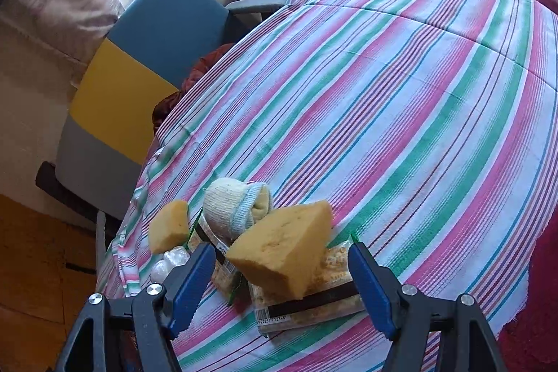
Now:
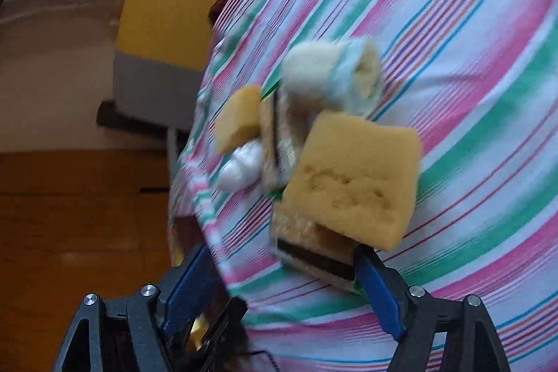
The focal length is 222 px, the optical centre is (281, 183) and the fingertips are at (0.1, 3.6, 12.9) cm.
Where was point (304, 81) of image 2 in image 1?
[217, 213]
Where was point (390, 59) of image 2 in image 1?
[279, 196]
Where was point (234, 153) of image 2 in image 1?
[164, 255]
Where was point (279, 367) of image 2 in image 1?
out of view
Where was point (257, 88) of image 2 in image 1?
[184, 204]
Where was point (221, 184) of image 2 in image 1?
[151, 277]
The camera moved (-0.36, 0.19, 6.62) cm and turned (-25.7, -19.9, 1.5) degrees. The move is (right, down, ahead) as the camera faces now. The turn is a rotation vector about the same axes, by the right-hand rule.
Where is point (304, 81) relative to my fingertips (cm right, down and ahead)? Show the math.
Same point in image 1: (217, 213)
Lens distortion: too large to triangulate
Depth by eye ≈ 12.3 cm
Right of the camera ≈ 1.4 cm
Down from the camera ≈ -6.1 cm
Offset = (right, down, depth) − fingertips = (1.4, -6.1, 12.3) − (0.1, 3.6, 12.9) = (1.3, -9.7, -0.6) cm
If I closed now, would that point be between the fingertips? no
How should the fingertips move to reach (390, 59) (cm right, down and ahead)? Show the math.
Same point in image 1: (279, 196)
Lens distortion: too large to triangulate
Depth by eye ≈ 11.5 cm
Right of the camera ≈ 7.1 cm
Down from the camera ≈ -8.1 cm
Offset = (right, down, depth) − fingertips = (7.1, -8.1, 11.5) − (0.1, 3.6, 12.9) = (7.0, -11.7, -1.4) cm
If I closed now, would that point be between the fingertips? no
